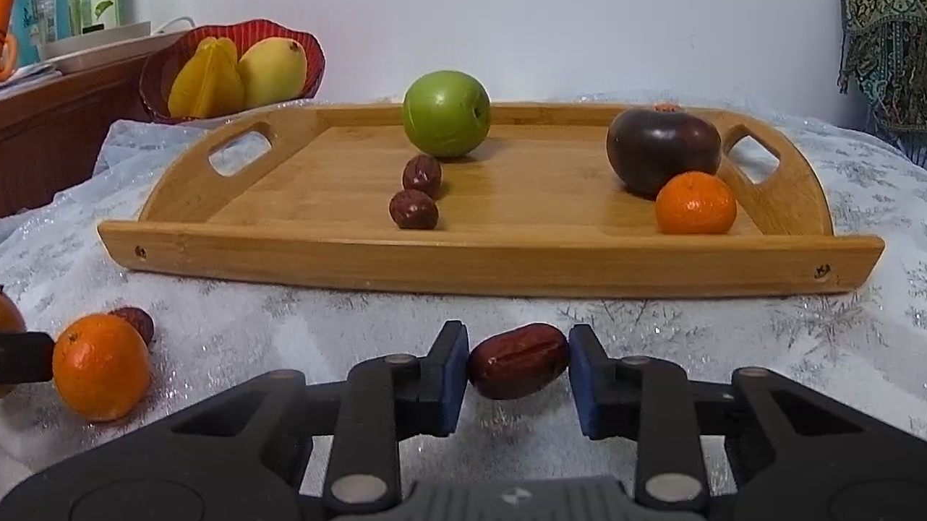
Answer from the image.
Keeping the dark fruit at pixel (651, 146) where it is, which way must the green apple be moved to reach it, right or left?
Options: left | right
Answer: right
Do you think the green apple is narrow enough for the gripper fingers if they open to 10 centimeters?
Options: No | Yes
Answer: Yes
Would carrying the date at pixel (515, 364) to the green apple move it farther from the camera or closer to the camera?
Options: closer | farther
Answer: farther
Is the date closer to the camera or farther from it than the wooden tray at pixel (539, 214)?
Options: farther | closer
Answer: closer
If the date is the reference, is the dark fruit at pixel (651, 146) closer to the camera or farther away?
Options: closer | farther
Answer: farther
